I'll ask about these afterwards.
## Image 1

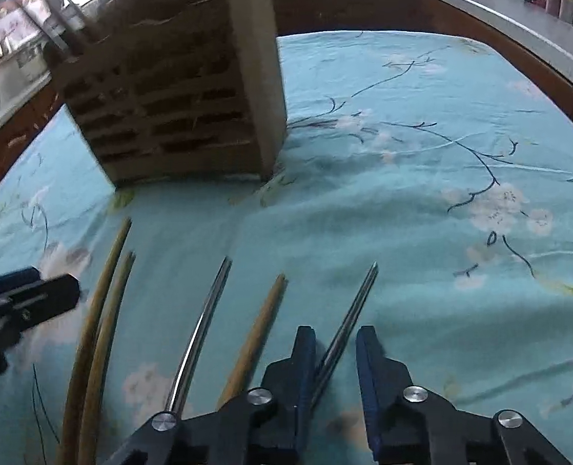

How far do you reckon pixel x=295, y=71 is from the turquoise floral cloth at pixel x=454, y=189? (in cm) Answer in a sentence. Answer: The distance from pixel x=295, y=71 to the turquoise floral cloth at pixel x=454, y=189 is 23.2cm.
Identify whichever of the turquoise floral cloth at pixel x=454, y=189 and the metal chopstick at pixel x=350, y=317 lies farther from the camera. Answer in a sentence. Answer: Out of the turquoise floral cloth at pixel x=454, y=189 and the metal chopstick at pixel x=350, y=317, the one further from the camera is the turquoise floral cloth.
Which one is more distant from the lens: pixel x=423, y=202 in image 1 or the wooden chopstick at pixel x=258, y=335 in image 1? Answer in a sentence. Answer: Checking pixel x=423, y=202 in image 1 against the wooden chopstick at pixel x=258, y=335 in image 1, the farther from the camera turns out to be pixel x=423, y=202 in image 1.
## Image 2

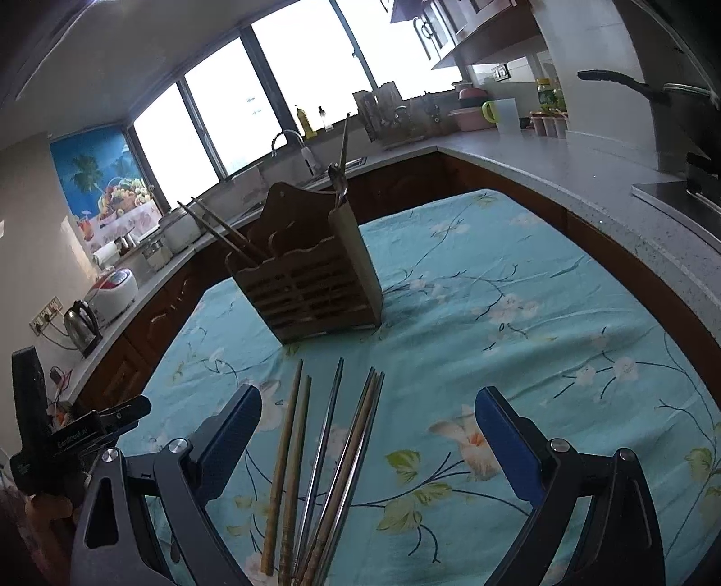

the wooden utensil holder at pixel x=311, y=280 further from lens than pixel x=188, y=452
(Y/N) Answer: Y
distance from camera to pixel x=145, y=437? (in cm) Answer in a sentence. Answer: Seen from the camera, pixel x=145, y=437 lies at a depth of 29.4cm.
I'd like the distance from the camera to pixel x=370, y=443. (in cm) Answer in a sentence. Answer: Looking through the camera, pixel x=370, y=443 is about 20.5cm away.
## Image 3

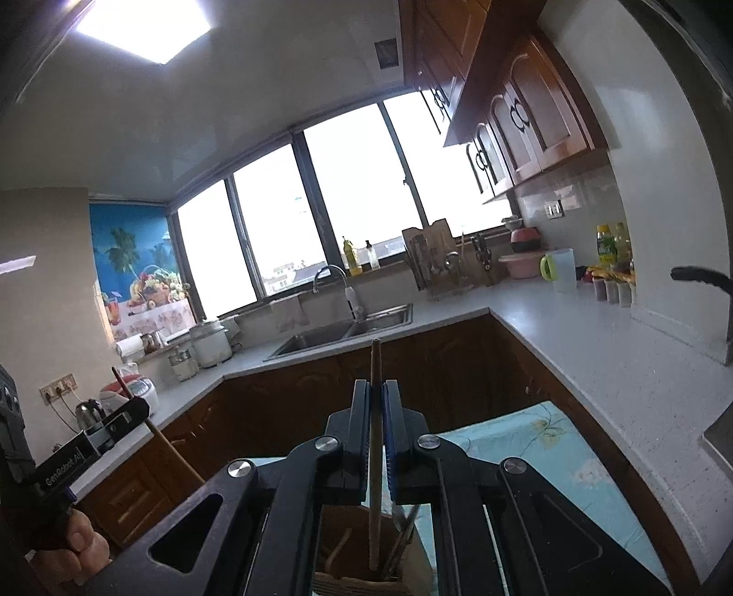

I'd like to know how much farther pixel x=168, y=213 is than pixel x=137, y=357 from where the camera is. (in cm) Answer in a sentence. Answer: The camera's distance to pixel x=168, y=213 is greater than its distance to pixel x=137, y=357 by 63.5cm.
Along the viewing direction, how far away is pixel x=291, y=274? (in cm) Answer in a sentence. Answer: The distance from the camera to pixel x=291, y=274 is 201.2cm.
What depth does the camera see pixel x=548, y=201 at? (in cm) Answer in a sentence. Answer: The distance between the camera and pixel x=548, y=201 comes out to 121.9cm.
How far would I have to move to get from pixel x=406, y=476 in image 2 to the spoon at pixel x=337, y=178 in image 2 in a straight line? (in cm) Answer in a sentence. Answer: Pixel x=406, y=476 in image 2 and the spoon at pixel x=337, y=178 in image 2 are 27.5cm apart.
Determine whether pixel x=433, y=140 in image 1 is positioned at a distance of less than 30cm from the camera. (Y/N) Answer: Y
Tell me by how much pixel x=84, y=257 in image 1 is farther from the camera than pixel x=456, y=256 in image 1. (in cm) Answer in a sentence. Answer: The camera's distance to pixel x=84, y=257 in image 1 is greater than its distance to pixel x=456, y=256 in image 1 by 5.3cm.
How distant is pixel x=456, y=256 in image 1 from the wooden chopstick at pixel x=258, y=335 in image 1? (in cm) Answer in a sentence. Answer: distance from the wooden chopstick at pixel x=258, y=335 in image 1 to pixel x=456, y=256 in image 1 is roughly 10.0cm
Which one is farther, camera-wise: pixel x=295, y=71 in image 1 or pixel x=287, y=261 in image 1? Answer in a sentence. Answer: Of pixel x=295, y=71 in image 1 and pixel x=287, y=261 in image 1, the camera is farther from pixel x=295, y=71 in image 1.
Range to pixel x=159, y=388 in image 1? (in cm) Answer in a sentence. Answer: From the look of it, pixel x=159, y=388 in image 1 is 12.3cm from the camera.
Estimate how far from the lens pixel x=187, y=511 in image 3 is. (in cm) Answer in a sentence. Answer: The depth of pixel x=187, y=511 in image 3 is 4.6cm.
